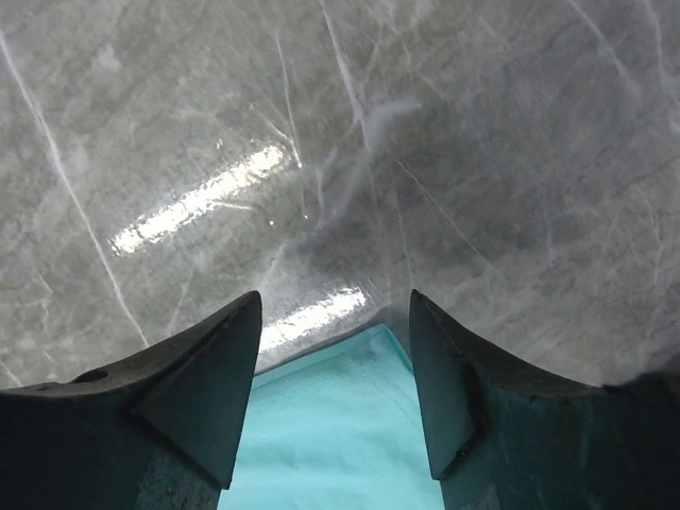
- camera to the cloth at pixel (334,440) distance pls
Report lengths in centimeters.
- 19.9 centimetres
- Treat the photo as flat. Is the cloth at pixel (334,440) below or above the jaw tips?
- below
